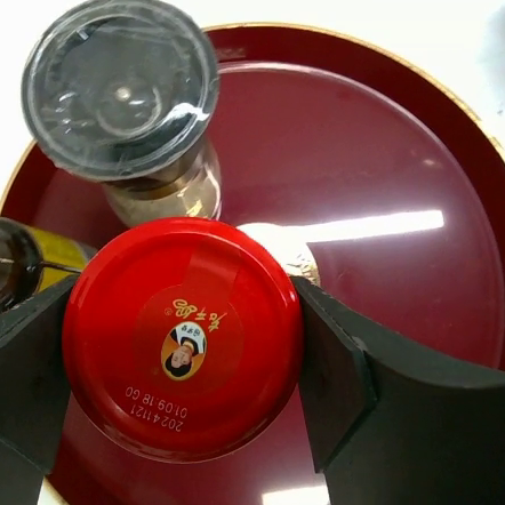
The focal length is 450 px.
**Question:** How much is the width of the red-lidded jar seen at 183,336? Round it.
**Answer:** around 5 centimeters

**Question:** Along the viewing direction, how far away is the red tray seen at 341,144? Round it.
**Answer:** around 27 centimeters

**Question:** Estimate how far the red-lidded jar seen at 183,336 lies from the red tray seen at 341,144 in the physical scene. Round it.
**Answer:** around 20 centimeters

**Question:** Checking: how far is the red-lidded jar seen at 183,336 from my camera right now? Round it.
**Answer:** around 11 centimeters

